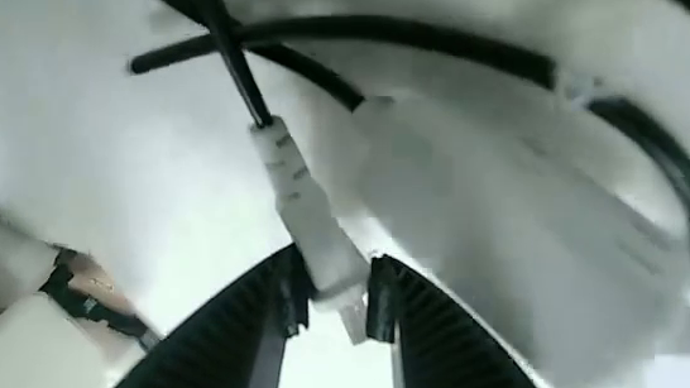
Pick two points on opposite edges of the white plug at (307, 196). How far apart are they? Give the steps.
Real size ≈ 5.3 cm
Opposite edges: (276, 116), (363, 340)
Apparent size = √((363 - 276)² + (340 - 116)²) = 240 px
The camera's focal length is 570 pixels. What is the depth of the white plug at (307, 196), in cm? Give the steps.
Depth = focal length · real size / apparent size = 570 · 5.3 / 240 = 12.6 cm
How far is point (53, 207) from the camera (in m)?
0.18
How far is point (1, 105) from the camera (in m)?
0.16
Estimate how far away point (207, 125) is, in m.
0.13
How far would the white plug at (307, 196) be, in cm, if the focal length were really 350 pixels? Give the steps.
Depth = focal length · real size / apparent size = 350 · 5.3 / 240 = 7.7 cm
